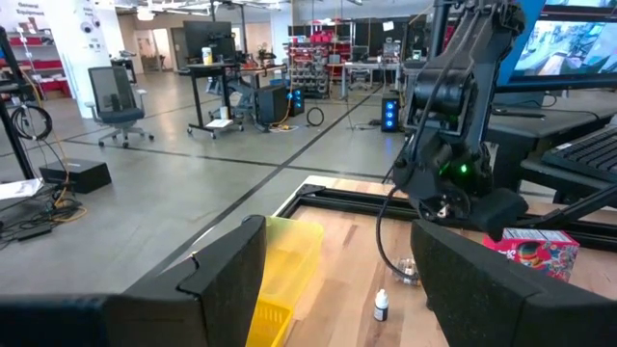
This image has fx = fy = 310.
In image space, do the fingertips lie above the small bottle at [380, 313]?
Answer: Yes.
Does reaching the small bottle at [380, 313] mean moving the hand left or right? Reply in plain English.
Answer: From what I can see, right.
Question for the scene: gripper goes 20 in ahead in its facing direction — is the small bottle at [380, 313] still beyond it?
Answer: No.
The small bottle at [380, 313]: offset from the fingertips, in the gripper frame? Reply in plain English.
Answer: Shift 3.4 in to the right, 10.8 in down and 9.7 in forward.
